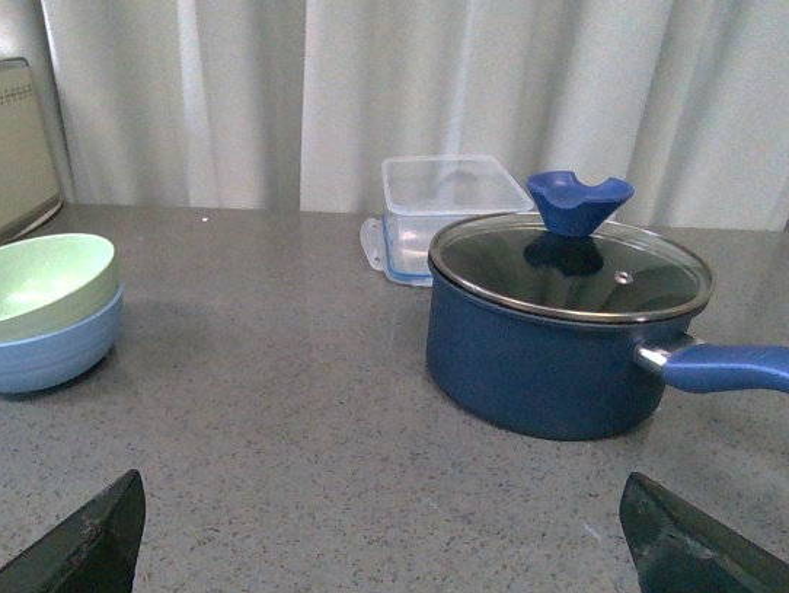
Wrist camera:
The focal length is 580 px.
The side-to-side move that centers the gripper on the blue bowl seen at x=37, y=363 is 183 mm left.
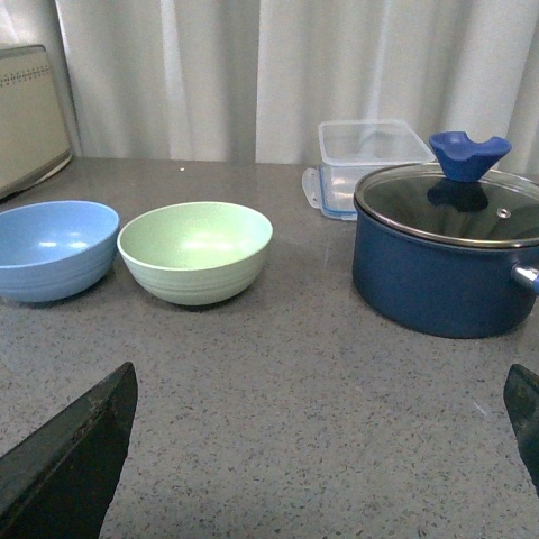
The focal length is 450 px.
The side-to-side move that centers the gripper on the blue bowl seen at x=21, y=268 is 200 mm left.
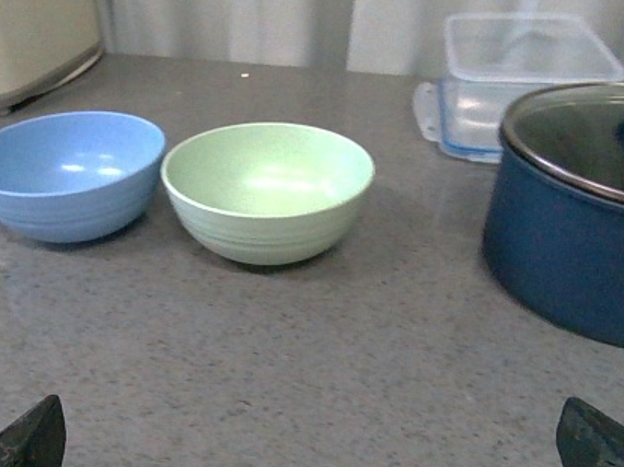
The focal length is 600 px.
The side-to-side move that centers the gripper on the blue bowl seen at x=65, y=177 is 148 mm left.
